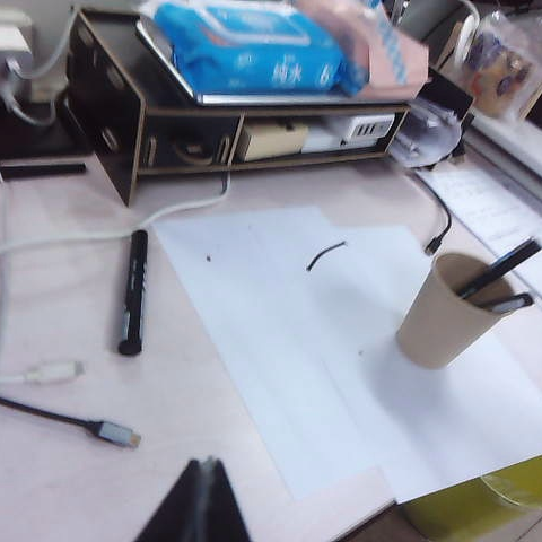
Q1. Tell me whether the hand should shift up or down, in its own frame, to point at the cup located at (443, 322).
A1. Down

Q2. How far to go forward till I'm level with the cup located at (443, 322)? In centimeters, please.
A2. 29.2 cm

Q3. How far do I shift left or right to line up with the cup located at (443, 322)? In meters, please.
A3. Right: 0.161 m

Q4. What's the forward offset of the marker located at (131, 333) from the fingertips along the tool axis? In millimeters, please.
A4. 256 mm

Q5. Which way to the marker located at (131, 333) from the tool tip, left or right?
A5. Left

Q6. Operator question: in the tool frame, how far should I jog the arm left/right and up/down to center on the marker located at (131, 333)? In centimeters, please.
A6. Left: 9.0 cm, down: 15.3 cm

